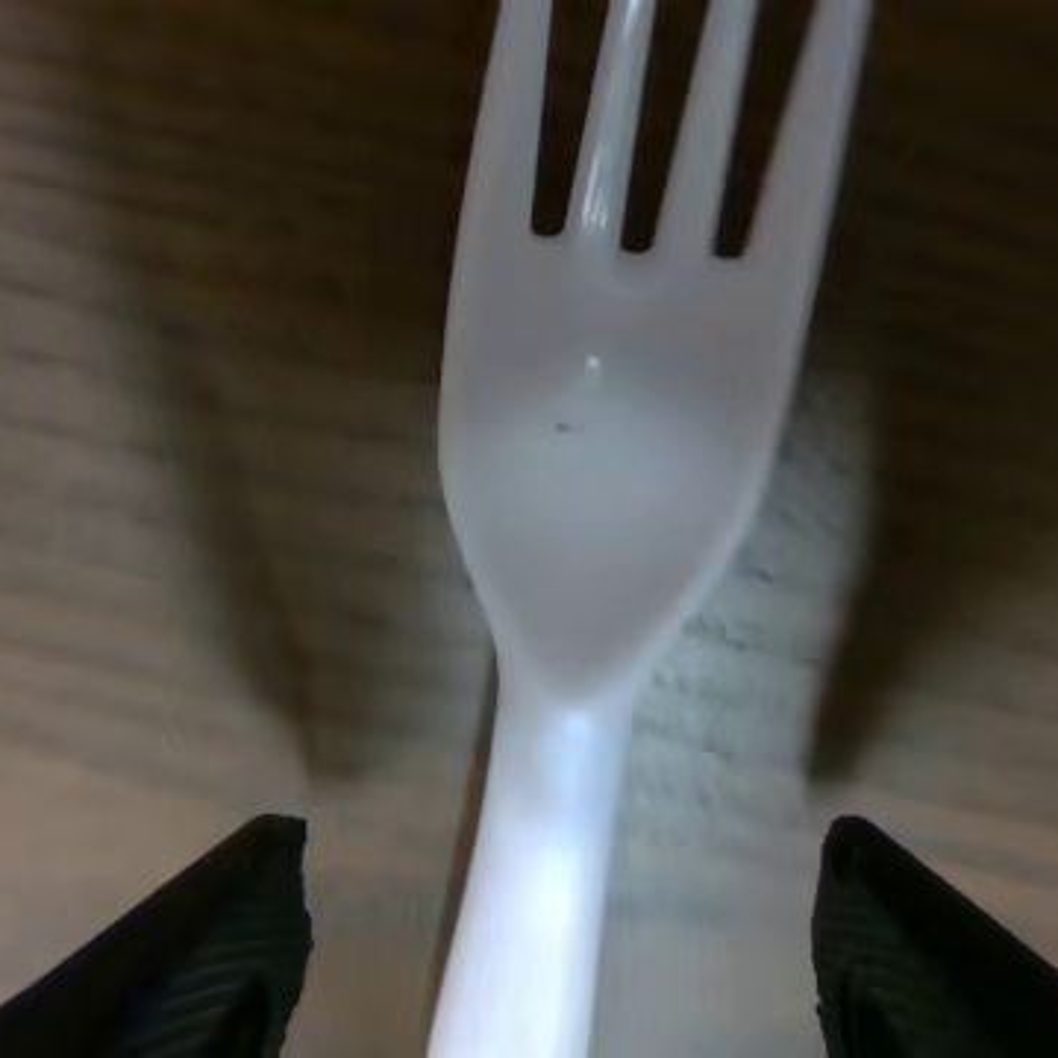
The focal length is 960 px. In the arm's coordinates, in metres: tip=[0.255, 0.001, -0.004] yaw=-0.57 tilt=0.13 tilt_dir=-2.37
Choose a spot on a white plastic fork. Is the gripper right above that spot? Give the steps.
White plastic fork: pixel (618, 351)
Spot straight below the gripper: (537, 839)
Gap right in the picture ≈ 0.006 m
Gap up in the picture ≈ 0.055 m
Picture right, in the arm's axes = (cos(yaw), sin(yaw)) = (cos(-0.57), sin(-0.57)) = (0.842, -0.540)
Picture up, in the arm's axes = (-sin(yaw), cos(yaw)) = (0.540, 0.842)
Move = gap right × picture right + gap up × picture up = 0.006 × (0.842, -0.540) + 0.055 × (0.540, 0.842) = (0.035, 0.043) m
New position = tip + move = (0.255, 0.001) + (0.035, 0.043) = (0.290, 0.044) m
Distance to move = √(0.035² + 0.043²) = 0.055 m
Lined up (within 0.02 m)? 0.055 ≥ 0.02, so no
